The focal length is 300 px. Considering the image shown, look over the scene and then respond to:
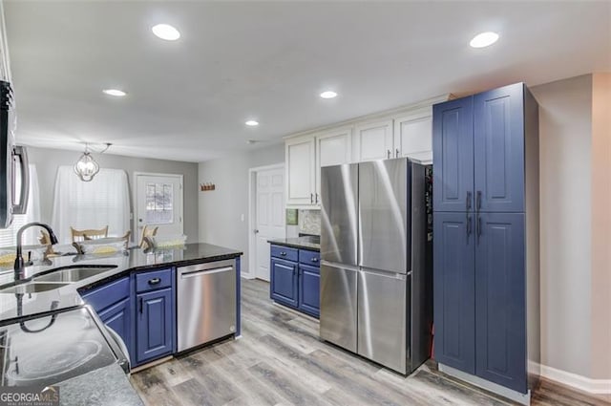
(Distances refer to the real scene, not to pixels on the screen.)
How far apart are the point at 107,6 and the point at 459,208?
2.57m

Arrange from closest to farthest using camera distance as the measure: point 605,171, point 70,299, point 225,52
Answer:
point 70,299, point 225,52, point 605,171

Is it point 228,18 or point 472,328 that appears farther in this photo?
point 472,328

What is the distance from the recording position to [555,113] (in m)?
2.43

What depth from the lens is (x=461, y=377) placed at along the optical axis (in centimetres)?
241

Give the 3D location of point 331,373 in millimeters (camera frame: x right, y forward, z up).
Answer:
(218, 2506, -1411)

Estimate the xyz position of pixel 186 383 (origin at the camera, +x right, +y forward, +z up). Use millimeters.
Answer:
(-926, 2352, -1406)

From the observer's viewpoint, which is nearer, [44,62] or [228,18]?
[228,18]

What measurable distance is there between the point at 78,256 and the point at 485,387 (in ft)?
11.7

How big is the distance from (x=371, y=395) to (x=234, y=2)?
8.58 ft

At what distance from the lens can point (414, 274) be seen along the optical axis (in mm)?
2521

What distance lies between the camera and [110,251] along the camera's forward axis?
2916mm

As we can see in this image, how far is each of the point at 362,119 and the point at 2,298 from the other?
3165 millimetres

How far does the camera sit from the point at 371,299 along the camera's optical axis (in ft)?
8.70

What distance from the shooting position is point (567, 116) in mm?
2381

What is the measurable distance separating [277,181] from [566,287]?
3883 millimetres

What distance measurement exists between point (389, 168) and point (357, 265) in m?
0.91

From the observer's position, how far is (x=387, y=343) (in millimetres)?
2537

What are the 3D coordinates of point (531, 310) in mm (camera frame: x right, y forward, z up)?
(1666, 2227, -796)

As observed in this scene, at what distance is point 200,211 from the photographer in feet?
23.0

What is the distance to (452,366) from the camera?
8.02ft

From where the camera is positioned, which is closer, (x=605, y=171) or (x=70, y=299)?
(x=70, y=299)

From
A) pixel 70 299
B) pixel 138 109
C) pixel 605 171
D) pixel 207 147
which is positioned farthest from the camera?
pixel 207 147
